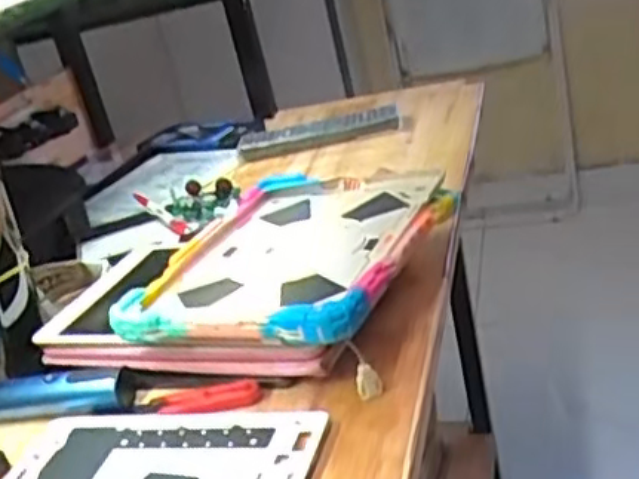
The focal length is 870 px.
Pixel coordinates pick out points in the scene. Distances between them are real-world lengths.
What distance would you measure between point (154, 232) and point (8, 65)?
114.8 cm

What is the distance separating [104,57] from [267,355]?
1327mm

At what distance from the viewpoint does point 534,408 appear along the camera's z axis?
65.43 inches

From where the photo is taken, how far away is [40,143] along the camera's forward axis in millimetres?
987

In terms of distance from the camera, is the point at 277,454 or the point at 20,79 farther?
the point at 20,79

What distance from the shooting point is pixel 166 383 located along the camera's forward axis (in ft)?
2.03

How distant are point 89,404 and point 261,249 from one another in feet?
0.57

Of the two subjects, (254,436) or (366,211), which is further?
(366,211)

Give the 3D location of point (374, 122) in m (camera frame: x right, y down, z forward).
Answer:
(0.061, -0.131, 0.981)

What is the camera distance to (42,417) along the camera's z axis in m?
0.61

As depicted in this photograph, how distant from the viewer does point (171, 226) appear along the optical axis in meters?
0.86

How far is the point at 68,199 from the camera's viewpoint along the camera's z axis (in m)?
0.88

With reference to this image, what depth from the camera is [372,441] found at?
51.2cm

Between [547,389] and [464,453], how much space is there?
415 millimetres

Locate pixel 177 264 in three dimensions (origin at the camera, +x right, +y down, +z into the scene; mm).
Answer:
(-106, 19, 647)

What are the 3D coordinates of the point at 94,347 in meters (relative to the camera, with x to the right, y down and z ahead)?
(-0.166, 0.080, 0.632)

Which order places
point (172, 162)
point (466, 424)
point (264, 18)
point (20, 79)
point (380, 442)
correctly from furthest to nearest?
point (20, 79), point (264, 18), point (466, 424), point (172, 162), point (380, 442)

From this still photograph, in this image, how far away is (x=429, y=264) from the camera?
2.260 feet

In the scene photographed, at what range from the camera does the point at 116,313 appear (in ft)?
1.94

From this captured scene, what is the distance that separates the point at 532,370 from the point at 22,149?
3.514 ft

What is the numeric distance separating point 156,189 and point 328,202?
30.7 centimetres

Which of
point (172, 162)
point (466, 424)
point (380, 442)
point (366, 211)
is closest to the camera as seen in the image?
point (380, 442)

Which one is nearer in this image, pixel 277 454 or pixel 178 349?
pixel 277 454
